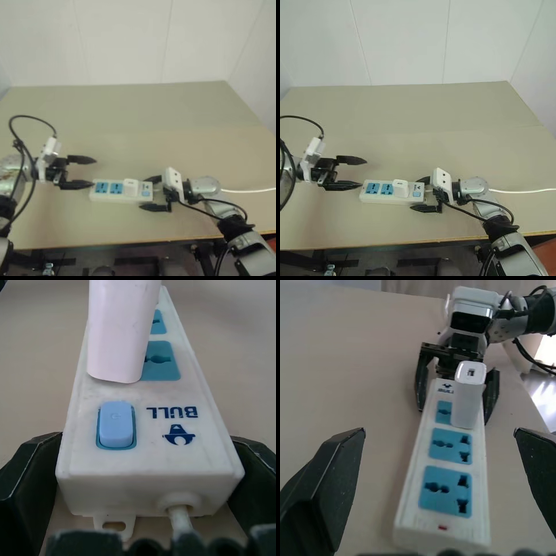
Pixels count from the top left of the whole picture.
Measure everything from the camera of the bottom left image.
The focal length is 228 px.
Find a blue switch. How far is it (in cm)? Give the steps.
Pixel: (117, 427)
Opposite edges: (99, 424), (132, 424)
Size in the image = 132 - 99 = 33 px
Physical size ≈ 1.1 cm
Depth = focal length · physical size / size in the image = 228 · 1.1 / 33 = 7.6 cm
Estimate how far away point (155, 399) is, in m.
0.085
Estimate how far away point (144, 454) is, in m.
0.069
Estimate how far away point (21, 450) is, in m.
0.073
